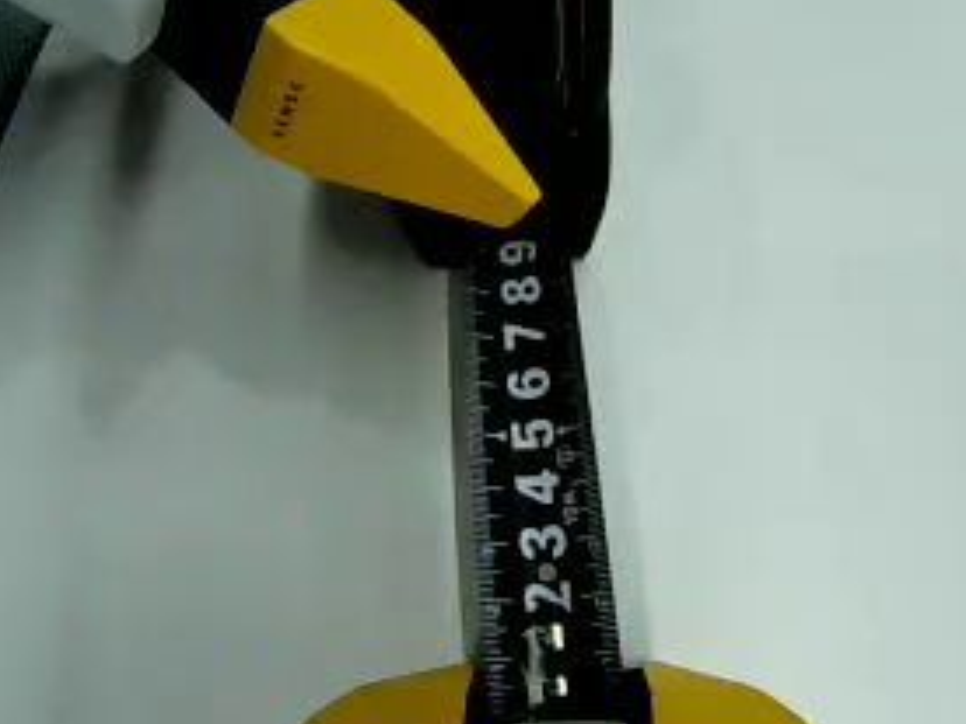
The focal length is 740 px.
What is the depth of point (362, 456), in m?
0.143
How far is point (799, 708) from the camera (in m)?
0.120
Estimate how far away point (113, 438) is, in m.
0.145
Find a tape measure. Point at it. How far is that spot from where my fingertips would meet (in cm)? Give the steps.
Where the fingertips would meet: at (577, 642), depth ≈ 12.5 cm
Tape measure: at (530, 501), depth ≈ 11.7 cm
Forward = object depth − fingertip depth = 11.7 − 12.5 = -0.8 cm
Right of the fingertips ≈ -0.8 cm
Down from the fingertips ≈ -3.0 cm
Total distance = √(forward² + right² + down²) = √((-0.8)² + (-0.8)² + (-3.0)²) = 3.2 cm
